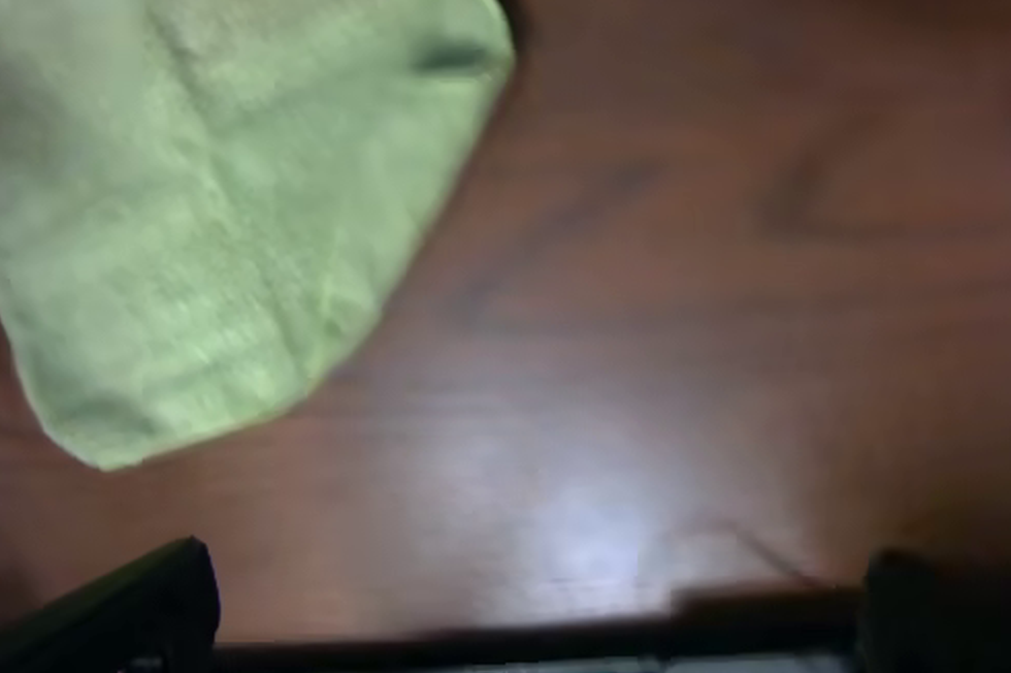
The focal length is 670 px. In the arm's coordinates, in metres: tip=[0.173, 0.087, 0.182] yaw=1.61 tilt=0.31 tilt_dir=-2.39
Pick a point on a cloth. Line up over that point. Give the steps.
Cloth: pixel (201, 135)
Spot straight below the gripper: (631, 347)
Gap right in the image: about -0.198 m
Gap up in the image: about 0.090 m
Image right, in the arm's axes = (cos(yaw), sin(yaw)) = (cos(1.61), sin(1.61)) = (-0.039, 0.999)
Image up, in the arm's axes = (-sin(yaw), cos(yaw)) = (-0.999, -0.039)
Move = gap right * image right + gap up * image up = -0.198 * (-0.039, 0.999) + 0.090 * (-0.999, -0.039) = (-0.082, -0.201) m
Goal = tip + move = (0.173, 0.087) + (-0.082, -0.201) = (0.091, -0.114) m
Length of the move = sqrt((-0.082)^2 + (-0.201)^2) = 0.217 m
Already lined up (within 0.02 m)? 0.217 >= 0.02, so no
